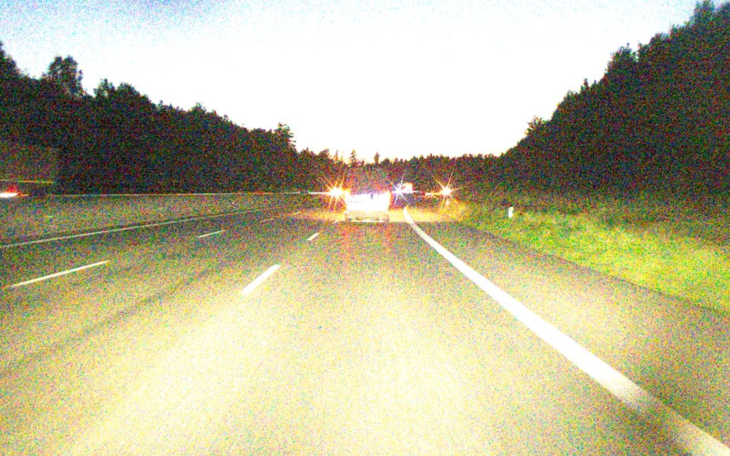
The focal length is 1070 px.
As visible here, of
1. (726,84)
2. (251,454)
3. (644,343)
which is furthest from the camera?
(726,84)

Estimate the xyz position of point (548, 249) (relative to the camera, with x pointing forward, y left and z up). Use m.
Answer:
(29.05, -4.99, -0.56)

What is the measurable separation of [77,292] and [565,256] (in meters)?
14.2

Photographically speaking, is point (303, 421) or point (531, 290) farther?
point (531, 290)

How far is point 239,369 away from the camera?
9.27 meters

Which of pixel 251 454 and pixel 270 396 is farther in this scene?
pixel 270 396

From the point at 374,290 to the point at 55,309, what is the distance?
5.21m

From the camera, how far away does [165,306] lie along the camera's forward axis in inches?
557

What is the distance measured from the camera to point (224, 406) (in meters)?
7.62

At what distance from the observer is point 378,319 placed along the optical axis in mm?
12944

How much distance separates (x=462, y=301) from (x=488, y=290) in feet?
6.10

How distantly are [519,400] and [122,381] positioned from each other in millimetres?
3125

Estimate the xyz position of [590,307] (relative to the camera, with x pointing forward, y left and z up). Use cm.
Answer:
(1469, -310, -104)

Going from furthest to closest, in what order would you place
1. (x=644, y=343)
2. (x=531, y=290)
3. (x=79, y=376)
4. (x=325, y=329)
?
1. (x=531, y=290)
2. (x=325, y=329)
3. (x=644, y=343)
4. (x=79, y=376)

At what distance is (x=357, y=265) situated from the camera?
2243cm

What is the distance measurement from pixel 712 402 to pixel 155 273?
43.0 ft

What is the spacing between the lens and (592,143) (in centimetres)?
6692

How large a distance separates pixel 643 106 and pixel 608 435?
55492 millimetres

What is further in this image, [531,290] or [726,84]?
[726,84]

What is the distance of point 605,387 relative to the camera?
8544 millimetres

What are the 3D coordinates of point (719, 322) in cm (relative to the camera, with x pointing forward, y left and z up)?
(1321, -440, -112)

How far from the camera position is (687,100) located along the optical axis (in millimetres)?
52303

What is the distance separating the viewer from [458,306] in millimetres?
14557
